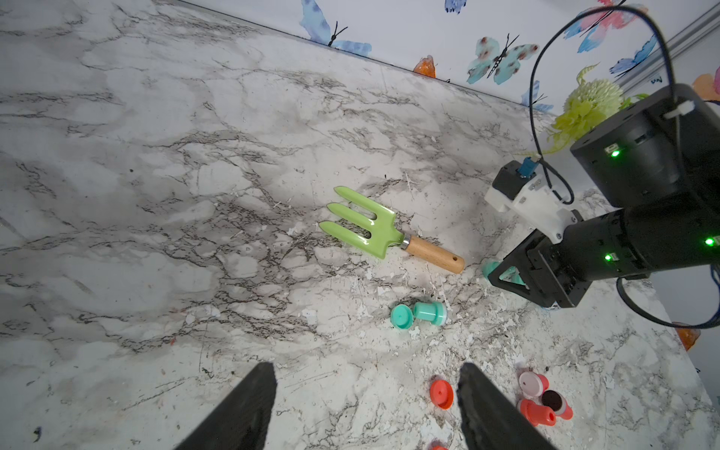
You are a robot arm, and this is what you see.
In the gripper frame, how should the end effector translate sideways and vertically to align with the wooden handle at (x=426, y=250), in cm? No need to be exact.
The sideways and vertical offset from the gripper's axis to the wooden handle at (x=426, y=250) is 8 centimetres to the right and 8 centimetres down.
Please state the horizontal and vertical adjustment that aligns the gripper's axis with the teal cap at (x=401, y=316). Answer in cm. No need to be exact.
The alignment correction needed for the teal cap at (x=401, y=316) in the end effector's frame is 4 centimetres to the right and 13 centimetres down.
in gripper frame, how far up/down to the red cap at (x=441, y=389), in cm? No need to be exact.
The up/down move of the end effector in its own frame that lines it up with the red cap at (x=441, y=389) is 19 centimetres down.
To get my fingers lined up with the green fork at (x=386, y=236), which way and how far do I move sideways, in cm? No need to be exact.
For the green fork at (x=386, y=236): 3 centimetres to the right.
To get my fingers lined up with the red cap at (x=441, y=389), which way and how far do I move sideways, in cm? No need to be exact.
For the red cap at (x=441, y=389): 9 centimetres to the right.
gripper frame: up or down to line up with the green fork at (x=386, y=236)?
In the gripper's own frame, the vertical direction toward the green fork at (x=386, y=236) is down.
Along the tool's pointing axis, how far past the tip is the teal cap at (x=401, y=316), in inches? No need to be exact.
I'd say 6 inches.
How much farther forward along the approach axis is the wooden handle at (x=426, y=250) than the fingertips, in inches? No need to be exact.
Roughly 8 inches.
